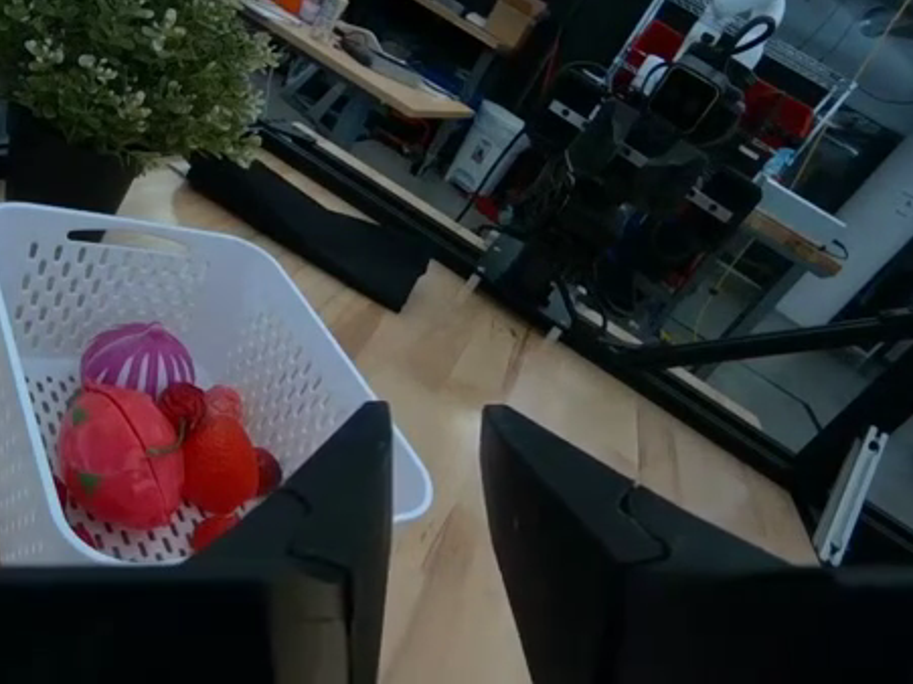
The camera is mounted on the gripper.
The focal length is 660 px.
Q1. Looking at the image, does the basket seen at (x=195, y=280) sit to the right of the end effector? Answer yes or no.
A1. No.

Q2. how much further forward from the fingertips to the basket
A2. The basket: 9.8 in.

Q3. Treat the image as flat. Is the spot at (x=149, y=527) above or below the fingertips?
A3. In the image, the spot at (x=149, y=527) is below the fingertips.

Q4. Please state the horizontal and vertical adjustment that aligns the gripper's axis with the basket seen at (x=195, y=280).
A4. Move 4.3 in to the left and 1.7 in down.

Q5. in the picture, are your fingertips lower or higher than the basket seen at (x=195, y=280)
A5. In the picture, the fingertips appear lower than the basket seen at (x=195, y=280).

